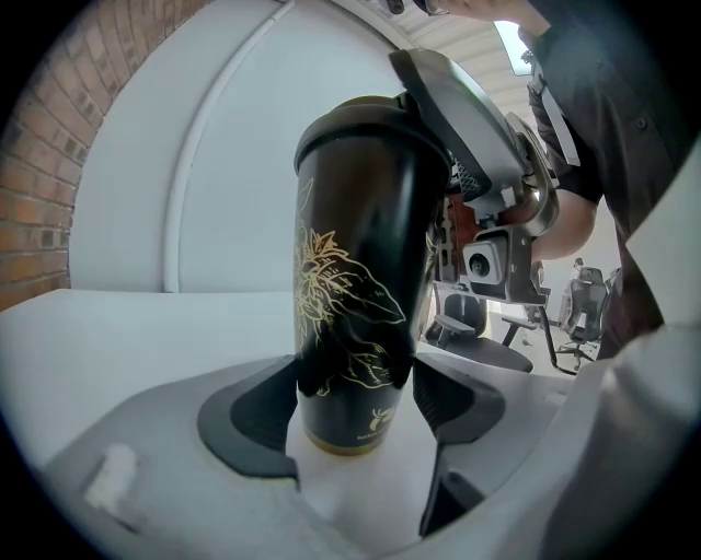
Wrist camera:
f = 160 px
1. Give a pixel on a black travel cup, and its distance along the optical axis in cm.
(357,251), 6cm
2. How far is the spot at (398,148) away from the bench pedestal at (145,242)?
I can't tell, because I don't see any bench pedestal.
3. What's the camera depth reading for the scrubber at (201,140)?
I can't tell, because I don't see any scrubber.
